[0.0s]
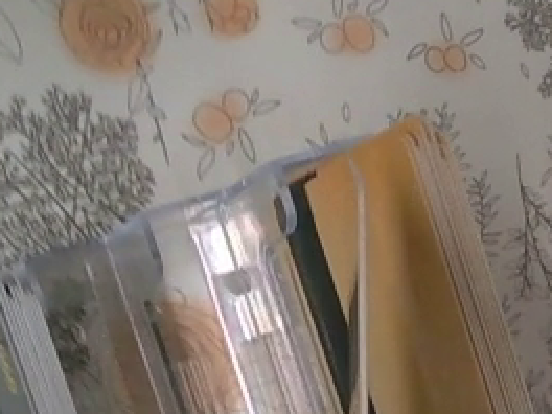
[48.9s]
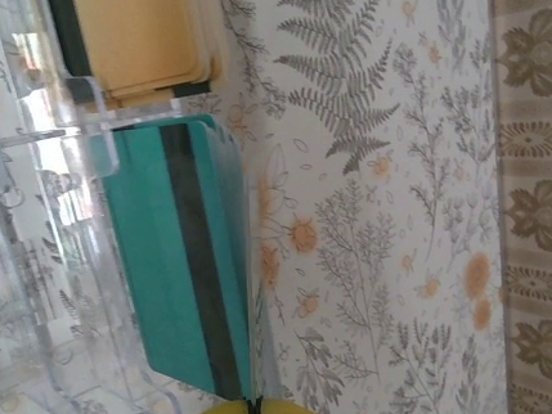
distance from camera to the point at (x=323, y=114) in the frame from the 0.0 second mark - 277 millimeters
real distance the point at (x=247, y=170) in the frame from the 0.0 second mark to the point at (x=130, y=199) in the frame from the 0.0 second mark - 38 millimeters
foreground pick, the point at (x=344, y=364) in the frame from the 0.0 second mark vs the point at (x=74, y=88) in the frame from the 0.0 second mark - the point at (x=344, y=364) in the frame from the 0.0 second mark
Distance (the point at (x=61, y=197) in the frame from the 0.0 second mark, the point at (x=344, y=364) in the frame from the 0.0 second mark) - 112 millimeters
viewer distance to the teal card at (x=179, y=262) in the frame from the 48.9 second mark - 151 millimeters
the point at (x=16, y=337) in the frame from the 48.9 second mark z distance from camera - 210 millimeters
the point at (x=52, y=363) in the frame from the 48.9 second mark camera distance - 221 millimeters
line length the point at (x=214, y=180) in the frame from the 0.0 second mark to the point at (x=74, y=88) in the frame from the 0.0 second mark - 49 millimeters
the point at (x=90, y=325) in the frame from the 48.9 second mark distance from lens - 231 millimeters
